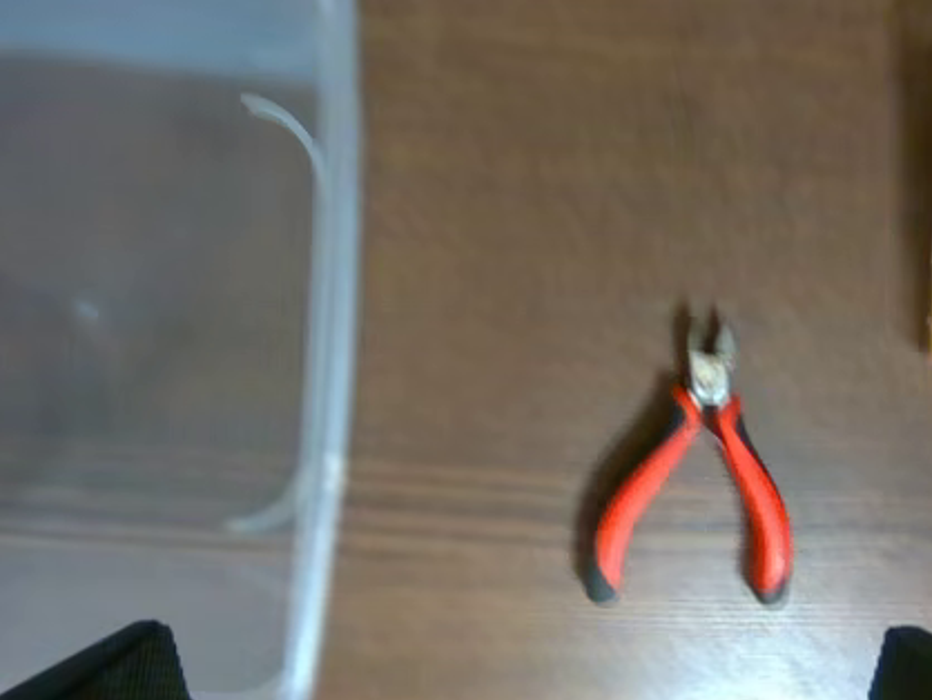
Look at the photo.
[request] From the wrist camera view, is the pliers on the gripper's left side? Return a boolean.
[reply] False
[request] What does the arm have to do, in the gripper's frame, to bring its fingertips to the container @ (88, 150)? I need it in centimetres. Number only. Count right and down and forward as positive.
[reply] [-14.4, -4.6, 17.7]
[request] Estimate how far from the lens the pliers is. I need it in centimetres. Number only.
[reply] 25.6
